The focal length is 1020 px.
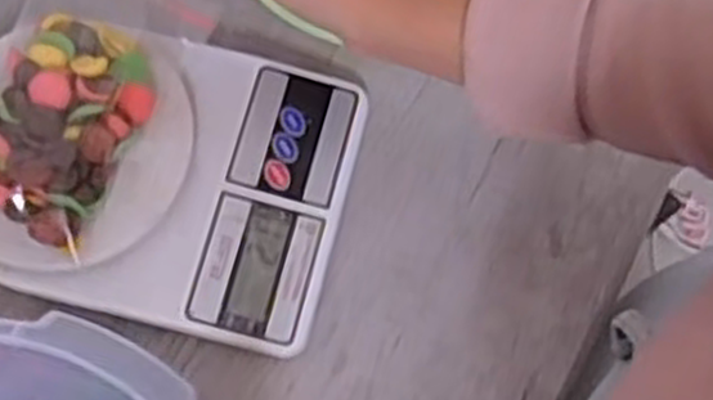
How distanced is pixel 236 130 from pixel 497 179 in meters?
0.141

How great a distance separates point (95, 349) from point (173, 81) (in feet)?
0.717

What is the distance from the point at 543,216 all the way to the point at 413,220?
0.070m

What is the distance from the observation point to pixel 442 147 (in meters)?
0.553

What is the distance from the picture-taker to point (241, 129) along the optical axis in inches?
21.03

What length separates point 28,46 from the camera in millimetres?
500

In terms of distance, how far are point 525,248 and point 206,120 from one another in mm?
181

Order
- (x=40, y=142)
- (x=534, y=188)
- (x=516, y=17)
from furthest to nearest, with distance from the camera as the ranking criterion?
(x=534, y=188)
(x=40, y=142)
(x=516, y=17)

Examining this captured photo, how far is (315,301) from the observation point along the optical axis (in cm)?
51.8

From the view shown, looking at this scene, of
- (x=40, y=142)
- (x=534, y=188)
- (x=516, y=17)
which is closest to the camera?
(x=516, y=17)

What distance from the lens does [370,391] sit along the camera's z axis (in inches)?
20.36

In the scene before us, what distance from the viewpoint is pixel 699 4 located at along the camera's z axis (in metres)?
0.421

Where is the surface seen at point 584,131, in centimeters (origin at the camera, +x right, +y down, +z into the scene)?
(10.0, -3.0, 44.7)

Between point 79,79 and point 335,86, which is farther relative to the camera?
point 335,86

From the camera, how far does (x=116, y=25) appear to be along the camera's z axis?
0.553m

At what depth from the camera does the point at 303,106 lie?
0.545 meters

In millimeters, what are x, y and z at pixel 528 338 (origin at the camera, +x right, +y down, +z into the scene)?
(88, 71, 528)

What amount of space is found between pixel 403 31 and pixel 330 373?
0.175 m

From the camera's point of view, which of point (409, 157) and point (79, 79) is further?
point (409, 157)

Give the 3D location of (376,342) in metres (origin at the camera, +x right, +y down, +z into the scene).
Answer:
(0.010, 0.073, 0.524)

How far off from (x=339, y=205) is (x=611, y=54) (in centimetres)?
16.7

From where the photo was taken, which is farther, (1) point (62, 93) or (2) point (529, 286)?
(2) point (529, 286)

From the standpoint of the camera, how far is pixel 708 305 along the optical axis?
0.395 meters
